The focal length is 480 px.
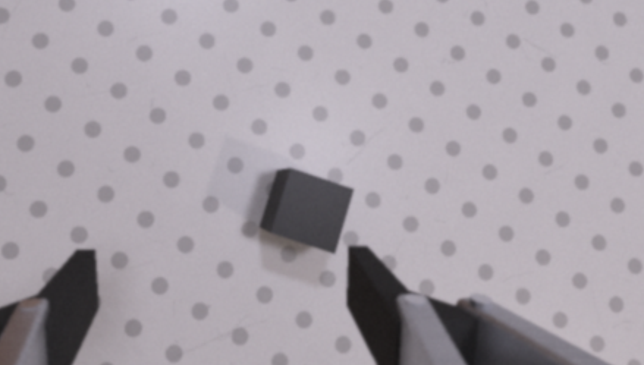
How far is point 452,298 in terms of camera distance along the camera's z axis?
1.414 feet

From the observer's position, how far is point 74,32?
340 millimetres

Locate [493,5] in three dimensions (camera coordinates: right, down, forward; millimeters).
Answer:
(142, -155, 446)

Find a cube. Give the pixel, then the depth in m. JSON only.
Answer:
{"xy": [307, 208], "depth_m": 0.346}

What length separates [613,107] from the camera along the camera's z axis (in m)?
0.477

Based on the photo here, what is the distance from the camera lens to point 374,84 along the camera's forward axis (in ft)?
1.356

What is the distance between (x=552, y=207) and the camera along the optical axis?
0.458 metres

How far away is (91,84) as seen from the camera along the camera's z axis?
13.55 inches

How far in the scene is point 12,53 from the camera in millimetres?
326

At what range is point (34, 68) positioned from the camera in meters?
0.331
